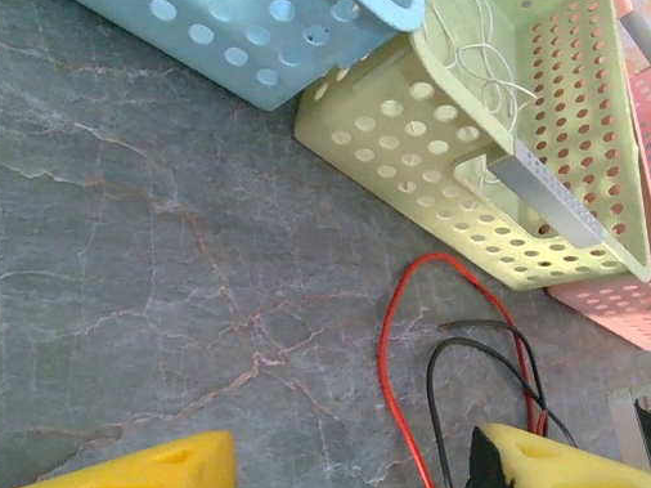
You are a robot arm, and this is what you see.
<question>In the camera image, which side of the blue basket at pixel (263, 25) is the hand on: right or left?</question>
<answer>right</answer>
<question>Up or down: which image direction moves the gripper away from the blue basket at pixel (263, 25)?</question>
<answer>down</answer>
